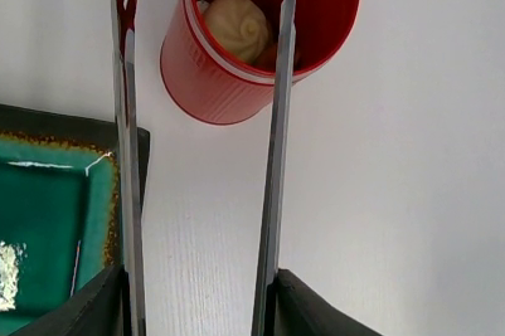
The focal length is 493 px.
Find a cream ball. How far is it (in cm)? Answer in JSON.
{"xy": [236, 28], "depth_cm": 37.0}
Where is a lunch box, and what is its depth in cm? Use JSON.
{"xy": [192, 75], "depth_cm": 34.2}
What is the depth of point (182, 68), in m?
0.35
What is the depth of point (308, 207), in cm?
44.9
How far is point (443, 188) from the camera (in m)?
0.48
